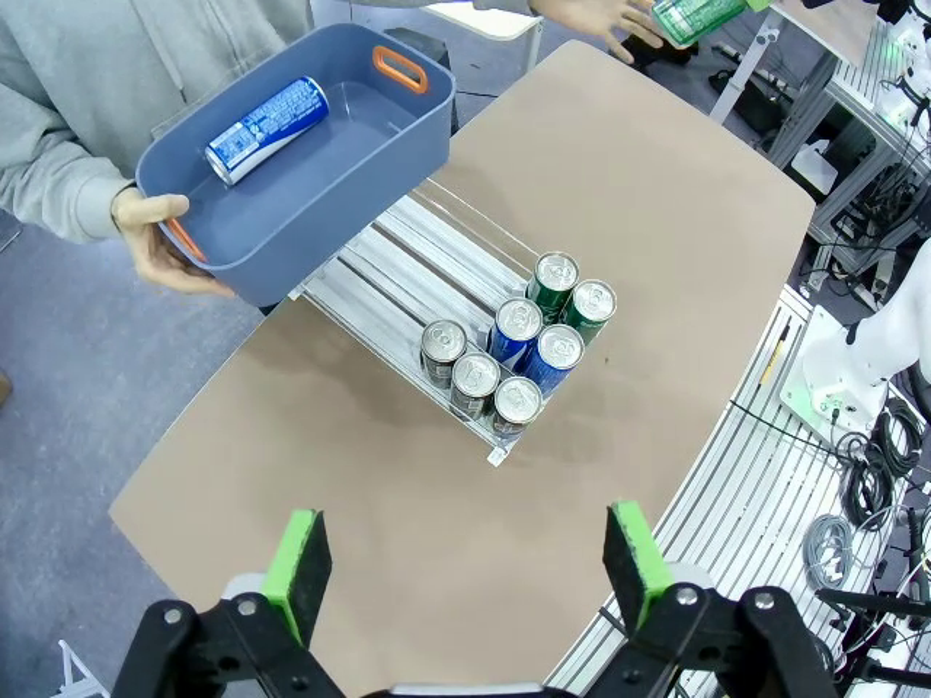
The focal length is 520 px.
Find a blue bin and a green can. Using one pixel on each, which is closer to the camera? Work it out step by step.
Blue bin: pixel (293, 233), depth ~ 42.5 cm
Green can: pixel (554, 279), depth ~ 58.6 cm
Comparison: 42.5 < 58.6
Answer: blue bin
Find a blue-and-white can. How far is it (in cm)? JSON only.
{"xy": [298, 108], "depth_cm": 50.4}
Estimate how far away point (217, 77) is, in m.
0.527
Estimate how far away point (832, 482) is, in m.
0.808
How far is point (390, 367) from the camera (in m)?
0.688
